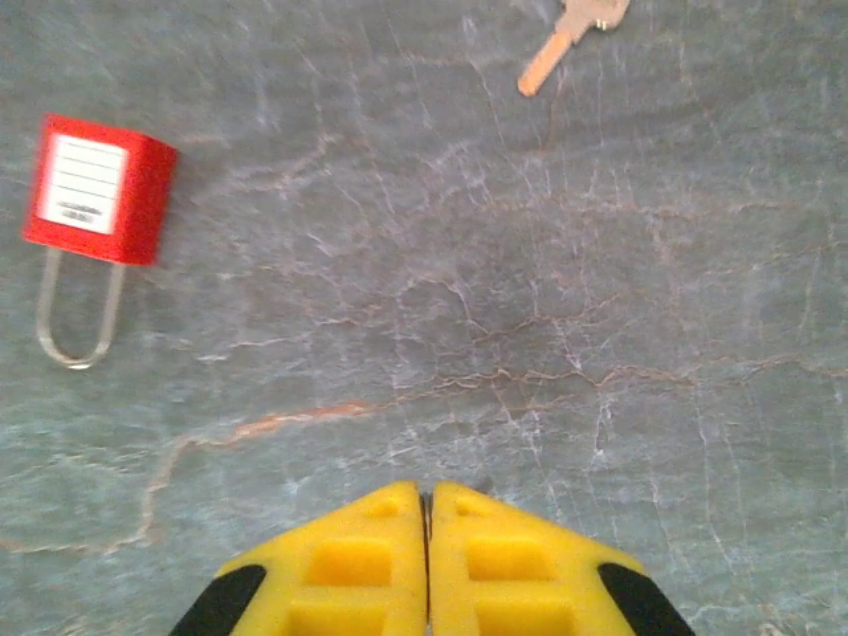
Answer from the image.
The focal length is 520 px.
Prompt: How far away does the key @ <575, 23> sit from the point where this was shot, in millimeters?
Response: Approximately 171 millimeters.

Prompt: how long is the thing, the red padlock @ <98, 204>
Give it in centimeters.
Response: It's about 9.1 centimeters long.

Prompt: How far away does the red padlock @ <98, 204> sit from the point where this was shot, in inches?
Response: Around 6.9 inches.

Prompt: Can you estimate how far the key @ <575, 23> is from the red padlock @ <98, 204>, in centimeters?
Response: Best guess: 17.2 centimeters.

